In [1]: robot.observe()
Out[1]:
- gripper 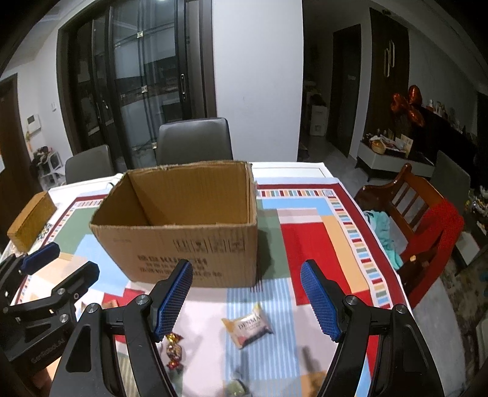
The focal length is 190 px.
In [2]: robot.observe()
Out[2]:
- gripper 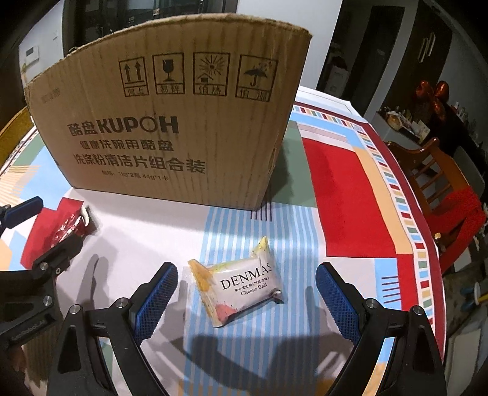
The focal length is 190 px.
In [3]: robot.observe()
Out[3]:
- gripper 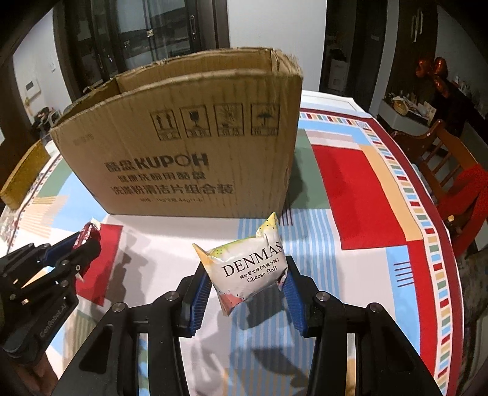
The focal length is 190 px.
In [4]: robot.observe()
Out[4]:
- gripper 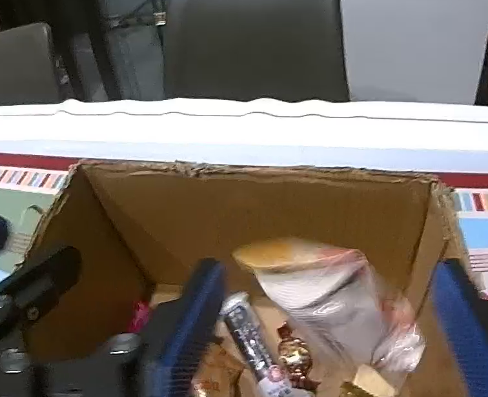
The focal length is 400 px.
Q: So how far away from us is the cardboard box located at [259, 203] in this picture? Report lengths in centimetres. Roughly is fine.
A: about 24 cm
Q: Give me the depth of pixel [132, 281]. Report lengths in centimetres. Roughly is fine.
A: about 32 cm
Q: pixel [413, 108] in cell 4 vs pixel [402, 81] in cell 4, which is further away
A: pixel [402, 81] in cell 4
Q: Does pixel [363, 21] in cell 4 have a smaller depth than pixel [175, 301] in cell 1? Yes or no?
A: no
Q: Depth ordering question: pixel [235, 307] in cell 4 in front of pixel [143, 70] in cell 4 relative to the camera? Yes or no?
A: yes
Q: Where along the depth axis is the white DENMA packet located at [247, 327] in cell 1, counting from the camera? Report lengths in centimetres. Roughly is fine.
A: about 21 cm
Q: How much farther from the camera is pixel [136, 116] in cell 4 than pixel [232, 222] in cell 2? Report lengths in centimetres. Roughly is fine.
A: 41 cm
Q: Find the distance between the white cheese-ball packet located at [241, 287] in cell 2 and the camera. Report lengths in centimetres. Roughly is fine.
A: about 11 cm
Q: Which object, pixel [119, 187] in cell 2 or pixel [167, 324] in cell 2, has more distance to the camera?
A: pixel [119, 187] in cell 2
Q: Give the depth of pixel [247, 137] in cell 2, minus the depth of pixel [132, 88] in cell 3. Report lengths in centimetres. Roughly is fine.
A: -9 cm
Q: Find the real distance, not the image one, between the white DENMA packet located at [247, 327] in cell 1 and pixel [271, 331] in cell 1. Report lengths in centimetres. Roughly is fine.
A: about 4 cm
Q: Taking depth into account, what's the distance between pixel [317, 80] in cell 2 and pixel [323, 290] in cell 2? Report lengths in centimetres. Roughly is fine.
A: about 132 cm
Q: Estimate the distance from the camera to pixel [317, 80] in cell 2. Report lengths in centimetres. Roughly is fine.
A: about 96 cm
